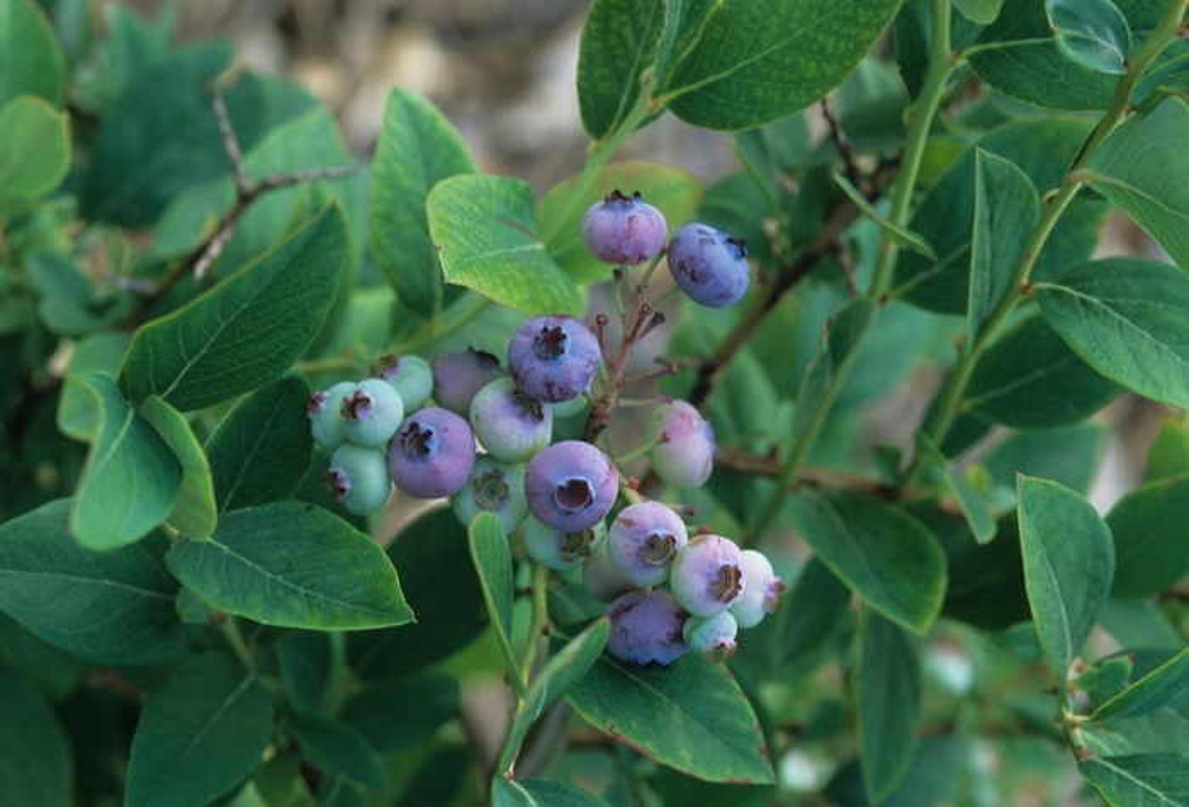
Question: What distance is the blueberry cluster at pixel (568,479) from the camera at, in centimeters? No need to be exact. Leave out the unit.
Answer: 25

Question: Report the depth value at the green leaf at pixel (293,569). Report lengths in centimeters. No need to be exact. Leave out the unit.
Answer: 25

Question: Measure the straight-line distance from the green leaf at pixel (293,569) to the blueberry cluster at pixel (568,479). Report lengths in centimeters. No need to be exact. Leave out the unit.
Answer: 5

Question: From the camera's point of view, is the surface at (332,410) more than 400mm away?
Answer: No

